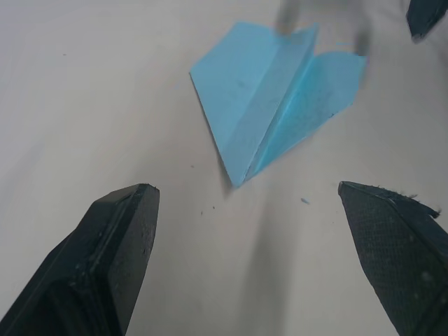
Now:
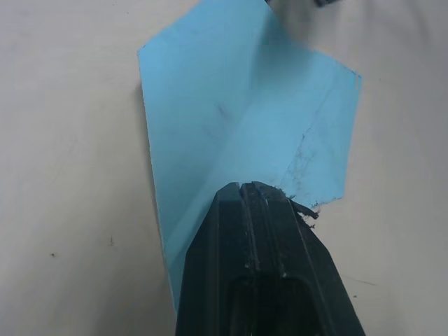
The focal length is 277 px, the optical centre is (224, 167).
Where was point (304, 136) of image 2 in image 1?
[306, 123]
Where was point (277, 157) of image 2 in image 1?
[289, 135]
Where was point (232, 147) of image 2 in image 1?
[262, 126]
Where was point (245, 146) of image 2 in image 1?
[269, 127]
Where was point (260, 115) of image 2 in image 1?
[279, 109]
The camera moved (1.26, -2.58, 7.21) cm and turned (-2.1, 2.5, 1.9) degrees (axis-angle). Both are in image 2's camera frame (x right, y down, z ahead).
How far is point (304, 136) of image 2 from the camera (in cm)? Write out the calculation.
In image 1: (306, 123)
Lens distortion: small
Without the rotation = (306, 123) rotated by (2.1, -2.5, -1.9) degrees = (292, 111)
Shift in y = 111 − 136 = -25 px
Pixels from centre = 111 − 167 = -56 px
Depth = (focal length × move down − pixels from centre × move ahead) ÷ shift = (277 × (-2.58) − (-56) × 7.21) ÷ (-25) = (-714.66 − (-403.76)) ÷ (-25) = -310.9 ÷ (-25) = 12.4 cm
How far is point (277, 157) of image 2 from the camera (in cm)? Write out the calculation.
In image 1: (289, 135)
Lens distortion: small
Without the rotation = (289, 135) rotated by (2.1, -2.5, -1.9) degrees = (275, 123)
Shift in y = 123 − 157 = -34 px
Pixels from centre = 123 − 167 = -44 px
Depth = (focal length × move down − pixels from centre × move ahead) ÷ shift = (277 × (-2.58) − (-44) × 7.21) ÷ (-34) = (-714.66 − (-317.24)) ÷ (-34) = -397.42 ÷ (-34) = 11.7 cm
